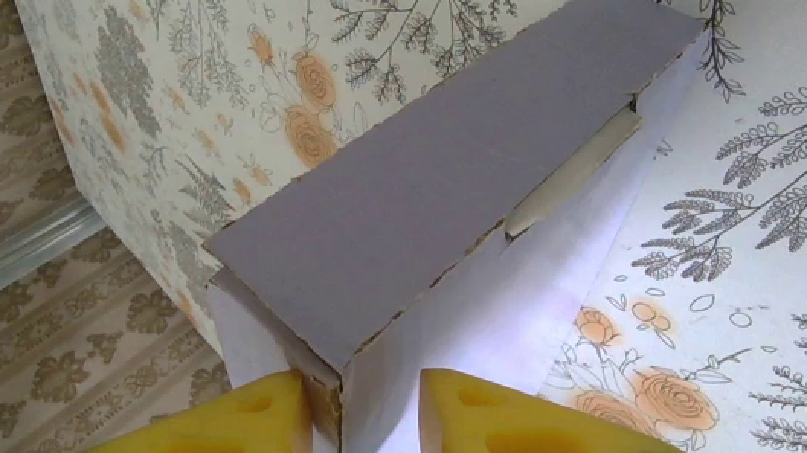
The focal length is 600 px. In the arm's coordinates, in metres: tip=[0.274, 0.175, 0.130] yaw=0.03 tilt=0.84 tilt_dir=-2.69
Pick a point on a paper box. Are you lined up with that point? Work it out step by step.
Paper box: pixel (446, 243)
Where the gripper would land if lowered straight down: (392, 377)
Offset right in the picture ≈ -0.002 m
Offset up in the picture ≈ 0.019 m
Picture right, in the arm's axes = (cos(yaw), sin(yaw)) = (cos(0.03), sin(0.03)) = (1.000, 0.030)
Picture up, in the arm's axes = (-sin(yaw), cos(yaw)) = (-0.030, 1.000)
Move = offset right · picture right + offset up · picture up = -0.002 · (1.000, 0.030) + 0.019 · (-0.030, 1.000) = (-0.003, 0.019) m
New position = tip + move = (0.274, 0.175) + (-0.003, 0.019) = (0.271, 0.194) m
Distance to move = √((-0.003)² + 0.019²) = 0.019 m
Lined up (within 0.02 m)? 0.019 < 0.02, so yes
